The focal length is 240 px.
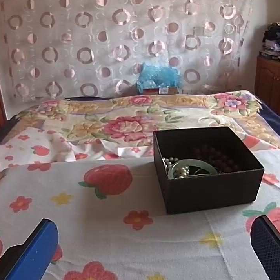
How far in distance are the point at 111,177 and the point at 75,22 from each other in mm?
1888

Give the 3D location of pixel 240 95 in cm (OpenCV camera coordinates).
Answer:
(63.3, -28.8, 142.0)

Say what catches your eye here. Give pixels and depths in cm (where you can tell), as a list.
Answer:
- pale green bangle (190, 167)
- strawberry-print cloth (139, 261): 23.3 cm
- floral quilt (139, 120): 124.8 cm

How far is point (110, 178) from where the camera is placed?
0.367 metres

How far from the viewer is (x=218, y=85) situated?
83.27 inches

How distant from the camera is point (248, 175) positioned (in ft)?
0.895

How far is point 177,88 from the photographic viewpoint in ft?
6.587

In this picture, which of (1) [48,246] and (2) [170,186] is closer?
(1) [48,246]

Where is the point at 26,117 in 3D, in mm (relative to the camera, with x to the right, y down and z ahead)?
(-622, -127, 1210)

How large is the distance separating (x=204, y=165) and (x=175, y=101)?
1122mm

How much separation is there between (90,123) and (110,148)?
316 mm

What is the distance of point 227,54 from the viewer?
1.987m

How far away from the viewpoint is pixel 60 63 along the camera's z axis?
199.6 cm

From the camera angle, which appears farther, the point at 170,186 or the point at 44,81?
the point at 44,81

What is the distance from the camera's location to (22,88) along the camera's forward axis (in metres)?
2.044

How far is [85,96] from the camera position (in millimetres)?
2145

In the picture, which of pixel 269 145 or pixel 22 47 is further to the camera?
pixel 22 47

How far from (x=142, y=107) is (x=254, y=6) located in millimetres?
1573
